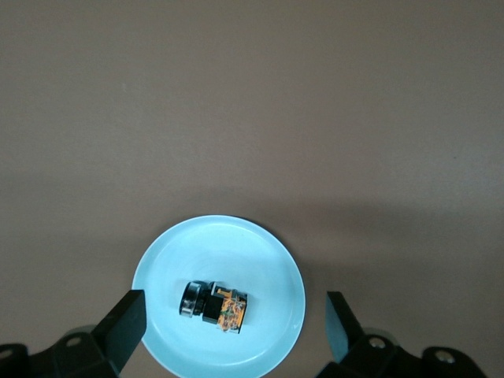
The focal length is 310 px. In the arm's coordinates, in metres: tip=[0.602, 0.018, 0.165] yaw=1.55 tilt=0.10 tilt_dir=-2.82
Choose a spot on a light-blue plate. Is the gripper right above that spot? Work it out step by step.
Light-blue plate: pixel (228, 251)
Spot straight below the gripper: (251, 250)
Gap right in the picture ≈ -0.025 m
Gap up in the picture ≈ -0.001 m
Picture right, in the arm's axes = (cos(yaw), sin(yaw)) = (cos(1.55), sin(1.55)) = (0.021, 1.000)
Picture up, in the arm's axes = (-sin(yaw), cos(yaw)) = (-1.000, 0.021)
Move = gap right · picture right + gap up · picture up = -0.025 · (0.021, 1.000) + (-0.001) · (-1.000, 0.021) = (0.000, -0.025) m
Goal = tip + move = (0.602, 0.018) + (0.000, -0.025) = (0.602, -0.007) m
Distance to move = √(0.000² + (-0.025)²) = 0.025 m
Lined up (within 0.02 m)? 0.025 ≥ 0.02, so no
